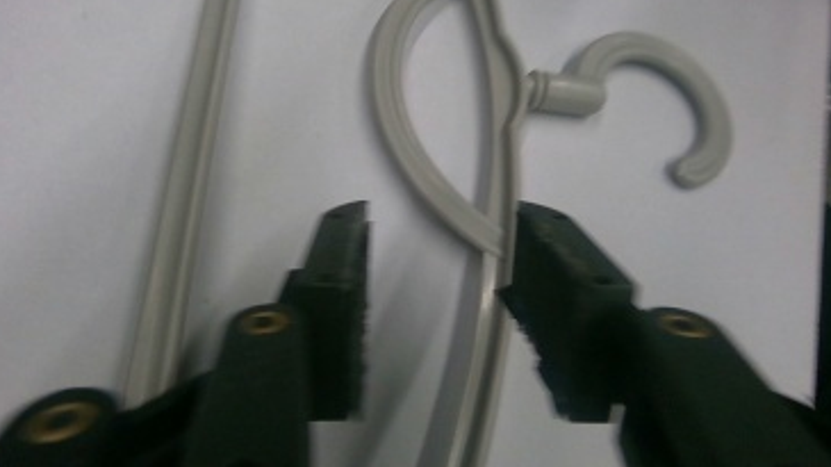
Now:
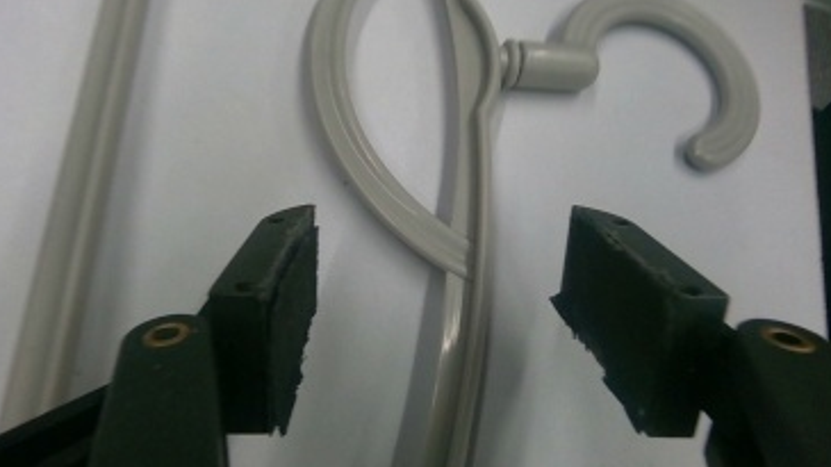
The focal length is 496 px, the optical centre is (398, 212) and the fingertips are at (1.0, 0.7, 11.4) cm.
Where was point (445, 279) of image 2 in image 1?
[482, 258]
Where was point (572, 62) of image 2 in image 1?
[584, 92]
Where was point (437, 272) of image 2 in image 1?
[475, 253]
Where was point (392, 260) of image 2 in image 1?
[438, 242]
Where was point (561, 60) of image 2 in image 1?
[575, 90]
